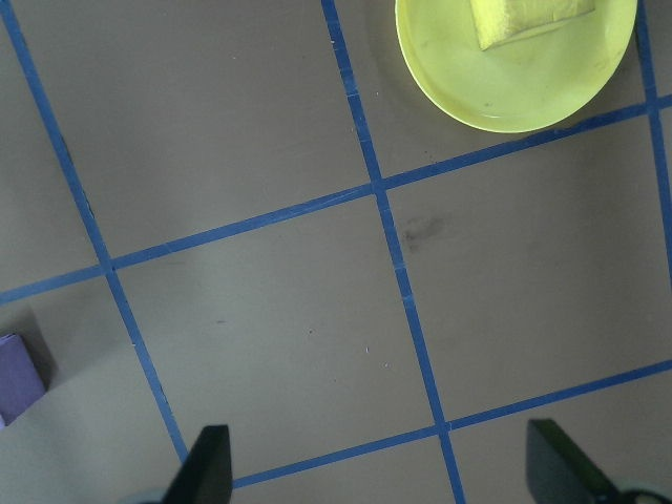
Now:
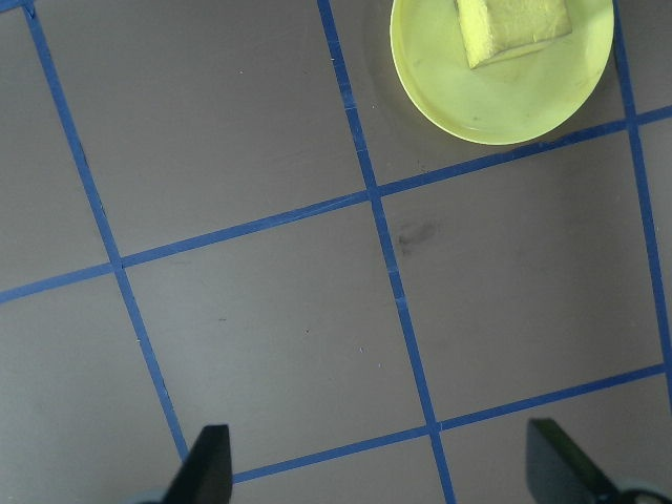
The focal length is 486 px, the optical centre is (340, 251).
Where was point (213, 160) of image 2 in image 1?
[206, 153]
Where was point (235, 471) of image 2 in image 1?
[237, 473]
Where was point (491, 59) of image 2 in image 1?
[506, 40]
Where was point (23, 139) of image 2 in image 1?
[0, 134]
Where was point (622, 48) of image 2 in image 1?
[644, 25]
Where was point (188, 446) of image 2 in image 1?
[188, 449]
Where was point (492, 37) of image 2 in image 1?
[509, 16]
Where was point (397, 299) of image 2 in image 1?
[404, 297]
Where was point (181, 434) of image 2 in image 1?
[181, 439]
